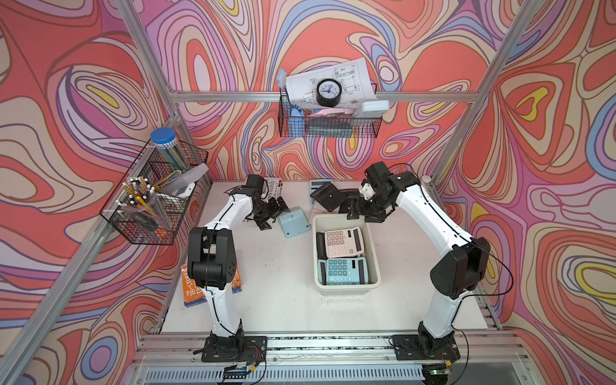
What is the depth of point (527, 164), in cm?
71.9
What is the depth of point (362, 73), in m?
0.840
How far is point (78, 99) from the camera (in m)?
0.563
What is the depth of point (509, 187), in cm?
78.5
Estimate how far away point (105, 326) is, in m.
0.638
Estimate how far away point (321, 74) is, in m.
0.845
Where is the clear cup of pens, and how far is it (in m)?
(138, 197), 0.571 m
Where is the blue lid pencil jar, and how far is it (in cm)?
(165, 139), 70.3 cm
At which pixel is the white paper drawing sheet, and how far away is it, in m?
(347, 84), 0.846 m
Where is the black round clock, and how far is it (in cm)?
(329, 91), 80.1 cm
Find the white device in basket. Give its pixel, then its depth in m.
(371, 108), 0.719 m
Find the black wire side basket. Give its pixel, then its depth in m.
(149, 205), 0.625 m
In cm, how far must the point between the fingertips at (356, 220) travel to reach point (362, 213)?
11.0
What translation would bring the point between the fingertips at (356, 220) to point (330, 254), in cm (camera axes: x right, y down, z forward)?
-8.8, 13.4, 5.8
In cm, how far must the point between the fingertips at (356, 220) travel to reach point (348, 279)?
21.2
